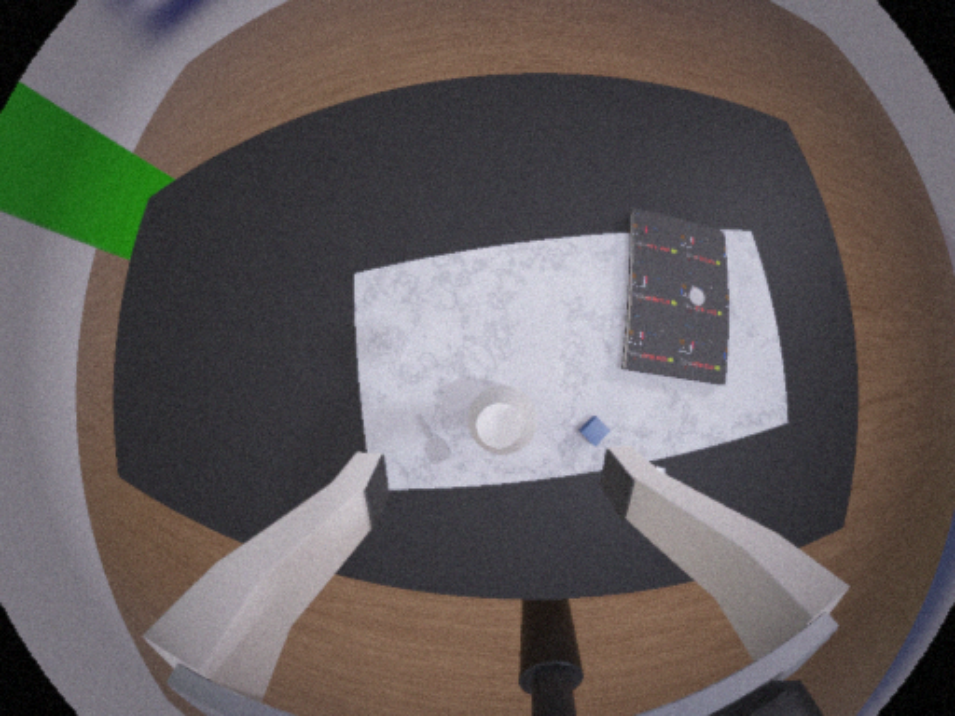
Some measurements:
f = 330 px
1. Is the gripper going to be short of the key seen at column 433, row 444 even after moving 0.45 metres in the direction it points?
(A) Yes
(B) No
B
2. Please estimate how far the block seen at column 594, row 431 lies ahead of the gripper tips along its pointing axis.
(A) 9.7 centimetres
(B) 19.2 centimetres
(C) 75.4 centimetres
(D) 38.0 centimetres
B
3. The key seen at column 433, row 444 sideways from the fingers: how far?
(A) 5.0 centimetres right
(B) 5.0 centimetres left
B
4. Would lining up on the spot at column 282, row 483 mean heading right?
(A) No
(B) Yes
A
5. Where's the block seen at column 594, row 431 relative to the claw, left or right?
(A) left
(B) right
B
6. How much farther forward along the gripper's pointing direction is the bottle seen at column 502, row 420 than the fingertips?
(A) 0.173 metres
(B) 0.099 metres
B
